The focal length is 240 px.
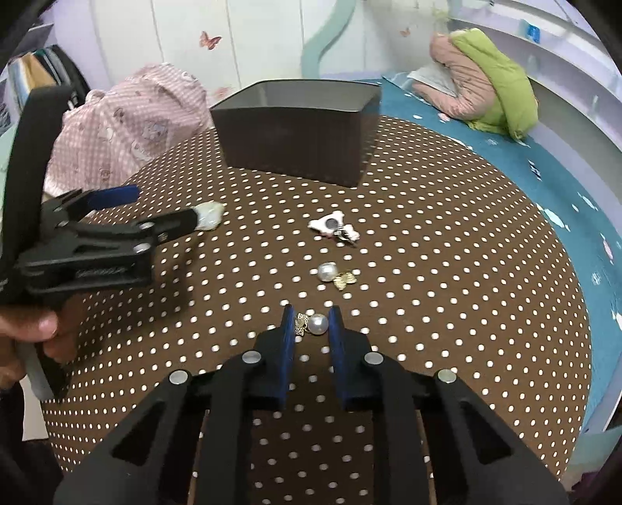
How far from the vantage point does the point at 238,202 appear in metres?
0.197

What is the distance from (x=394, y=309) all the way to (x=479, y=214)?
0.123 metres

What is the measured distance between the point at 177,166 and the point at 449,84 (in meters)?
1.301

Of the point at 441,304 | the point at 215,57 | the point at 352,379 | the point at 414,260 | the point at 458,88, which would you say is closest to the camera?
the point at 352,379

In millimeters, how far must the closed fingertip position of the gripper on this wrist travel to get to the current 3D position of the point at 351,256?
50

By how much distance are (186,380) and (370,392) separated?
0.194ft

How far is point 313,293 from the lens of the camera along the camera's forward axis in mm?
142

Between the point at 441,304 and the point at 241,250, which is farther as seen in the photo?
the point at 241,250

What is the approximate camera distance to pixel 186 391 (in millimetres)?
58

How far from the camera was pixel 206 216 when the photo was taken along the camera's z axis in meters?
0.179

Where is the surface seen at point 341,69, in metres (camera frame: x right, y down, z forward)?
(0.191, -1.144, 1.168)

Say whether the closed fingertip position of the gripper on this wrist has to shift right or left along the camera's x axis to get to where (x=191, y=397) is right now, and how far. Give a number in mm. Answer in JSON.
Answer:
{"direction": "left", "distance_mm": 39}

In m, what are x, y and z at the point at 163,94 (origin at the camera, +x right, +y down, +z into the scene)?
(-0.626, -0.674, 0.711)

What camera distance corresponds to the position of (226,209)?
0.194m

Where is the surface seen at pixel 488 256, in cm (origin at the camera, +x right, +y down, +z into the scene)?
(13.2, 0.3, 14.3)

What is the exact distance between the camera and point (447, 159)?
0.217 m

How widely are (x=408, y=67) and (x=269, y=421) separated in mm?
1912

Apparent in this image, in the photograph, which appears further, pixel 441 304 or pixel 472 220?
pixel 472 220

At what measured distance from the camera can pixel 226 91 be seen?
3.622 feet

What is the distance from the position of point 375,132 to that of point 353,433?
9.50 inches

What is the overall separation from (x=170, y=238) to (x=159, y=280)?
48 mm

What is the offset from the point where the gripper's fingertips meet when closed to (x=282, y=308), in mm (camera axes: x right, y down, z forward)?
(-18, -4, 8)

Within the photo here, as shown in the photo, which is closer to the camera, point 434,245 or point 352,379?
point 352,379

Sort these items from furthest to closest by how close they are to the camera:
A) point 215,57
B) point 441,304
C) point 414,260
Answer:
point 215,57
point 414,260
point 441,304

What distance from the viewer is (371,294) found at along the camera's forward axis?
138 mm

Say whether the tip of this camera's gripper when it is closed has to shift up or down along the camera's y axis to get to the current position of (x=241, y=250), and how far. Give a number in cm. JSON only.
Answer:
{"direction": "up", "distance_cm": 3.8}

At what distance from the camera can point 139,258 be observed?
0.089 metres
